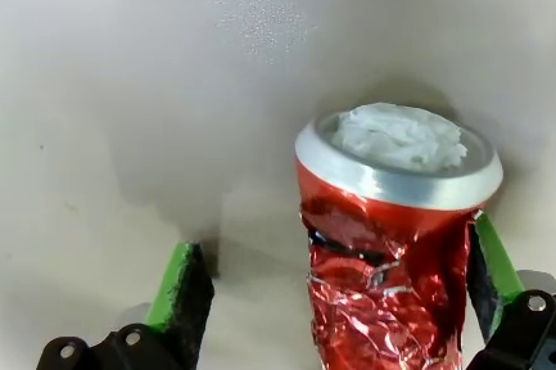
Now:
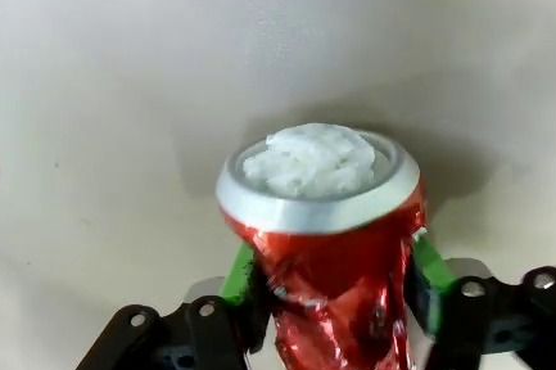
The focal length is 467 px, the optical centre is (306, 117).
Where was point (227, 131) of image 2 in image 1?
[227, 112]
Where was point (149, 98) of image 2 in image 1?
[143, 75]
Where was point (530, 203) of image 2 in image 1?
[541, 190]
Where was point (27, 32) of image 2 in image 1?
[11, 4]
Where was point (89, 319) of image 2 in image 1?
[72, 316]
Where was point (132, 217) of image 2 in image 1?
[121, 206]
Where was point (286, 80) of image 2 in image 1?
[293, 56]
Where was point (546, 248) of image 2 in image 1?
[554, 237]
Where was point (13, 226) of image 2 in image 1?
out of view
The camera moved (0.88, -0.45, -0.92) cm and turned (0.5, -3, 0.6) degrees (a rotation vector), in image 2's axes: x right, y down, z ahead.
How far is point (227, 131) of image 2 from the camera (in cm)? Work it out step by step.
Match in image 1: (227, 112)
Lens distortion: small
Corrected for the turn = (227, 112) rotated by (-0.5, 3, -0.6) degrees = (252, 117)
Disparity in x = 252 - 227 = 25 px
Pixels from centre = 252 - 306 = -54 px
Depth = (focal length · move right - pixels from centre · move ahead) / disparity = (467 · 0.88 - (-54) · (-0.92)) / 25 = (410.96 - 49.68) / 25 = 361.28 / 25 = 14.5 cm
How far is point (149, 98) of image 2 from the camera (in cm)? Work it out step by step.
Match in image 1: (143, 75)
Lens distortion: too large to triangulate
Depth ≈ 14.2 cm
